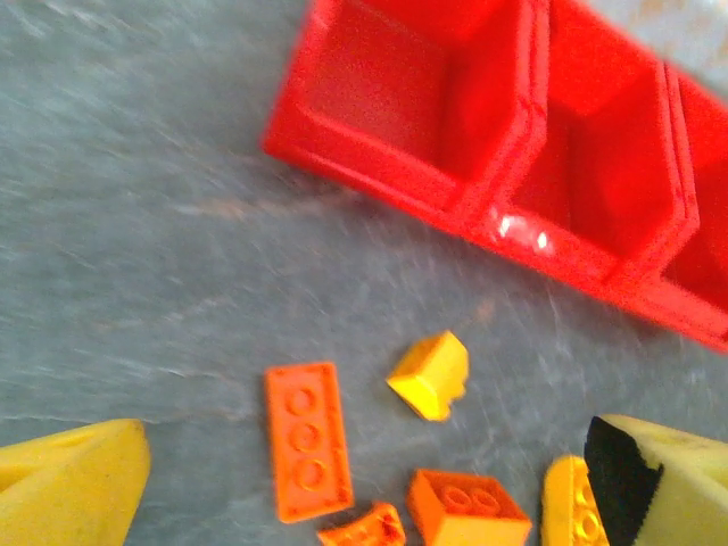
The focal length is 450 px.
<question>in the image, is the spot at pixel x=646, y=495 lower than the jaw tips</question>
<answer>Yes</answer>
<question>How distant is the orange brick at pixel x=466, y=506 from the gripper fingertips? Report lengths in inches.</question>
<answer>About 5.5 in</answer>
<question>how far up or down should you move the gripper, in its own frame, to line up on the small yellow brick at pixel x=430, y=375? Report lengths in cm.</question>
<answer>6.5 cm down</answer>
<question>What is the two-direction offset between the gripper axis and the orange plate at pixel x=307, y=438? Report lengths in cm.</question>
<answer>2.5 cm left / 8.2 cm down</answer>
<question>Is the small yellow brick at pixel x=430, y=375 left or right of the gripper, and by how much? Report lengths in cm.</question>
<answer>3.2 cm right</answer>
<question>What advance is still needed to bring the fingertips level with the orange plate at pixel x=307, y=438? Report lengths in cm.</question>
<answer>About 7.9 cm</answer>
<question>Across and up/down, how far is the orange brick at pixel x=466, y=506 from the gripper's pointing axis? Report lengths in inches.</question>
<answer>1.9 in right / 4.4 in down</answer>
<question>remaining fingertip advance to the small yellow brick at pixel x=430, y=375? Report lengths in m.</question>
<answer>About 0.103 m</answer>
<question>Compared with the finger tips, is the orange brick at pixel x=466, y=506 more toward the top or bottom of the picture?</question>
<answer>Bottom</answer>
